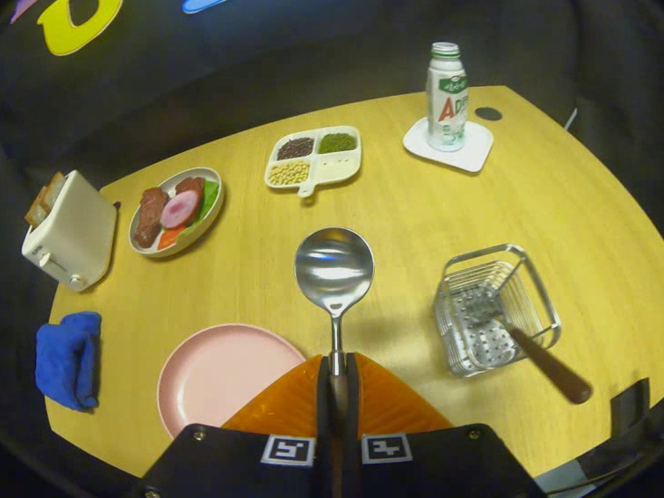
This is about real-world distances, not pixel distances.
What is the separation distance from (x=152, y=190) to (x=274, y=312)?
369mm

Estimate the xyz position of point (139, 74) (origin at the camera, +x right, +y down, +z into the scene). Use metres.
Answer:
(-0.418, -0.417, 0.402)

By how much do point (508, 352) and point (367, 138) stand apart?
44.1 centimetres

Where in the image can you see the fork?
[534,353]

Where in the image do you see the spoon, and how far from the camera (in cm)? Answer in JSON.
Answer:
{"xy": [334, 267], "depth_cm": 16.3}

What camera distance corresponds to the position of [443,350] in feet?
0.833

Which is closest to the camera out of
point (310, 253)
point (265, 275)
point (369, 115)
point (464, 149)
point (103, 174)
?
point (310, 253)

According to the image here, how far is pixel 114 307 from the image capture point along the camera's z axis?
0.366 m

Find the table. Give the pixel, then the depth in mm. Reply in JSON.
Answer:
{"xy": [552, 204], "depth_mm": 315}

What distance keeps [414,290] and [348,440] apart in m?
0.245

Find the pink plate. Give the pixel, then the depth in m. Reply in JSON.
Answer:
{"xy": [221, 371], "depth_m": 0.278}

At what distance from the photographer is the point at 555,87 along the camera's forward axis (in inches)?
19.21

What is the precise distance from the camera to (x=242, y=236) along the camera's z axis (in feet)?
1.310

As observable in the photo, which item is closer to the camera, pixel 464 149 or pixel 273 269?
pixel 273 269

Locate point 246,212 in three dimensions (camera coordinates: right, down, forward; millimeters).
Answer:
(-129, -63, 427)

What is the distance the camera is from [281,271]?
0.351 metres

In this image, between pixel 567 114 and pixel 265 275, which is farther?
pixel 567 114

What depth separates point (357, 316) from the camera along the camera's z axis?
29.7cm

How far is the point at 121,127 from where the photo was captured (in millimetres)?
510

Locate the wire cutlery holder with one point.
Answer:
[493, 308]

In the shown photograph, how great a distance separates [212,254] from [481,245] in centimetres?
35.3

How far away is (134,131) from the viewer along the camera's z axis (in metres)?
0.535
